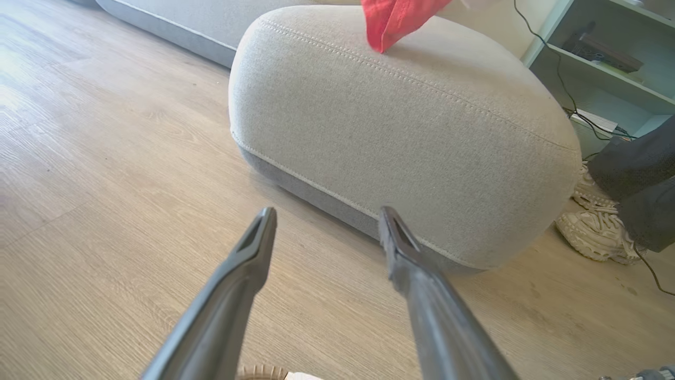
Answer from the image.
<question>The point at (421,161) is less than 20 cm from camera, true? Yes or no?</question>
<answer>no</answer>
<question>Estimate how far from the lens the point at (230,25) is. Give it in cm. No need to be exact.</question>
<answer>roughly 83 cm</answer>
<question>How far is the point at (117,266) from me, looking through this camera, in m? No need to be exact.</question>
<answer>roughly 0.40 m</answer>
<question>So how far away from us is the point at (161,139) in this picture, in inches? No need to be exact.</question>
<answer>roughly 25 in</answer>
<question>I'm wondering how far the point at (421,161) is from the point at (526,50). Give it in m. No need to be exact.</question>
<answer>roughly 1.33 m</answer>
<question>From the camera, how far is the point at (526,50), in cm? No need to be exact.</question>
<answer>roughly 123 cm</answer>
